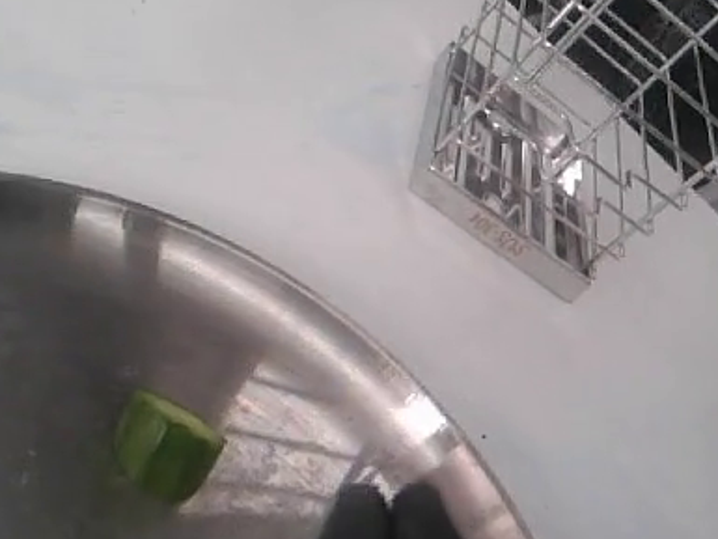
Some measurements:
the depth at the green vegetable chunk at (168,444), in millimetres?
224 mm.

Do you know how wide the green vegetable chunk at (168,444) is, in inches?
1 in.

